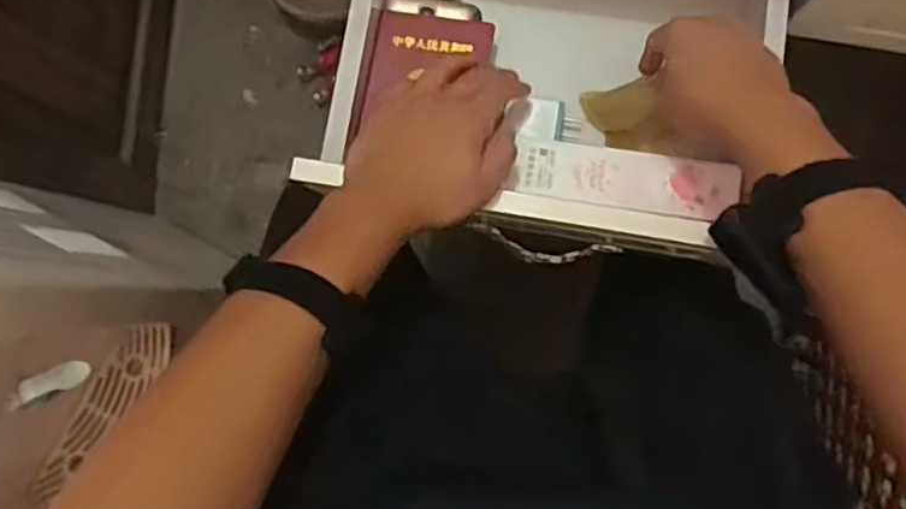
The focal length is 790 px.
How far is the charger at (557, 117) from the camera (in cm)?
60.7
